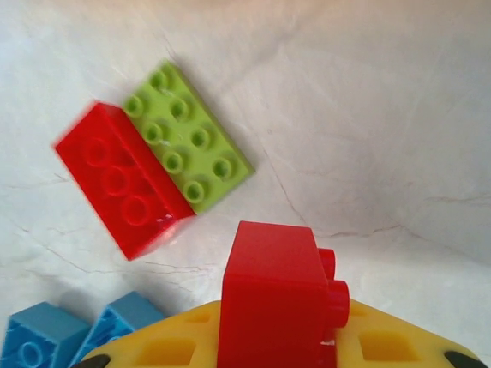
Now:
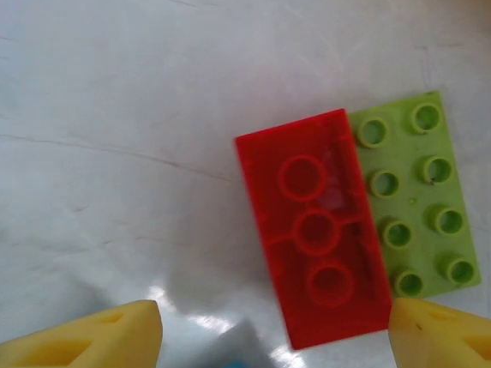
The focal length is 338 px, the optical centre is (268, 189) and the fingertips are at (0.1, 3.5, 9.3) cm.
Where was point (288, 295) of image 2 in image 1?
[114, 226]
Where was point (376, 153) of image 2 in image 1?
[143, 117]
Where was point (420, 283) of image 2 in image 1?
[200, 189]
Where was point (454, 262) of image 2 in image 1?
[211, 163]
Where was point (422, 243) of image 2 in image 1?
[192, 160]
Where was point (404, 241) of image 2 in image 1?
[178, 164]
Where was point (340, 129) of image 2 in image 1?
[102, 114]
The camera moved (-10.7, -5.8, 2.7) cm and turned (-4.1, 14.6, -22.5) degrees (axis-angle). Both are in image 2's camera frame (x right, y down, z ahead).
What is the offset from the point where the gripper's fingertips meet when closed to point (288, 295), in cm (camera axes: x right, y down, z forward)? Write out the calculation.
In image 1: (114, 226)
Lens distortion: small
Corrected for the turn = (114, 226) rotated by (4.1, -14.6, 22.5) degrees = (-3, 115)
Shift in x = -3 − 288 = -291 px
Pixels from centre = -3 − 268 = -271 px
Depth = (focal length × move right − pixels from centre × move ahead) / shift = (338 × (-10.7) − (-271) × 2.7) / (-291) = (-3616.6 − (-731.7)) / (-291) = -2884.9 / (-291) = 9.9 cm
Right of the camera = (x − centre x) × depth / focal length = (288 − 268) × 9.9 / 338 = 0.6 cm
Down from the camera = (y − centre y) × depth / focal length = (295 − 189) × 9.9 / 338 = 3.1 cm
From the fingertips = (right, down, depth) − fingertips = (0.6, 3.1, 9.9) − (0.1, 3.5, 9.3) = (0.5, -0.4, 0.6) cm
If I closed now, would that point be between the fingertips? maybe
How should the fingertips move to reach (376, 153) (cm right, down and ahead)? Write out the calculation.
In image 1: (143, 117)
Lens distortion: small
Corrected for the turn = (143, 117) rotated by (4.1, -14.6, 22.5) degrees = (81, 13)
Shift in x = 81 − 376 = -295 px
Pixels from centre = 81 − 268 = -187 px
Depth = (focal length × move right − pixels from centre × move ahead) / shift = (338 × (-10.7) − (-187) × 2.7) / (-295) = (-3616.6 − (-504.9)) / (-295) = -3111.7 / (-295) = 10.5 cm
Right of the camera = (x − centre x) × depth / focal length = (376 − 268) × 10.5 / 338 = 3.4 cm
Down from the camera = (y − centre y) × depth / focal length = (153 − 189) × 10.5 / 338 = -1.1 cm
From the fingertips = (right, down, depth) − fingertips = (3.4, -1.1, 10.5) − (0.1, 3.5, 9.3) = (3.3, -4.6, 1.2) cm
If I closed now, would that point be between the fingertips? no
